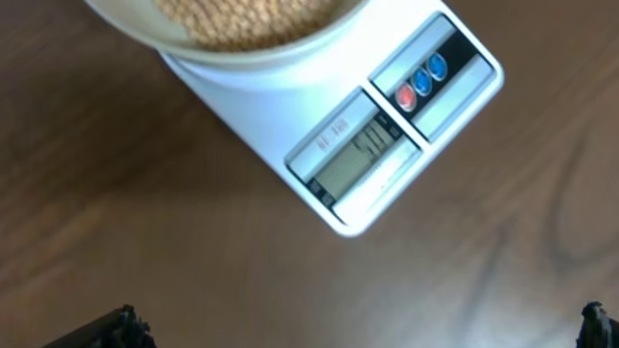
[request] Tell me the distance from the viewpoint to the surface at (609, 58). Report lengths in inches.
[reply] Around 12.2 inches.
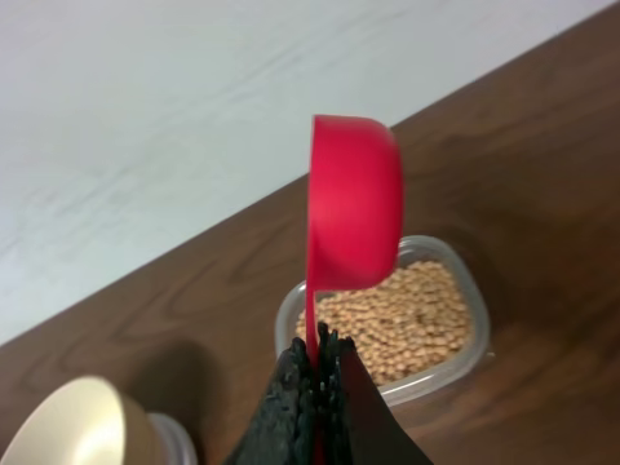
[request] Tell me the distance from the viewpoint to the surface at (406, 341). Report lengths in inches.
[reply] Around 12.4 inches.
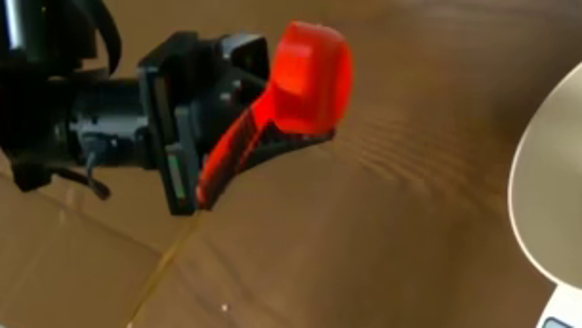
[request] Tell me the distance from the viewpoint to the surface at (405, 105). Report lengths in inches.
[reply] Around 27.8 inches.
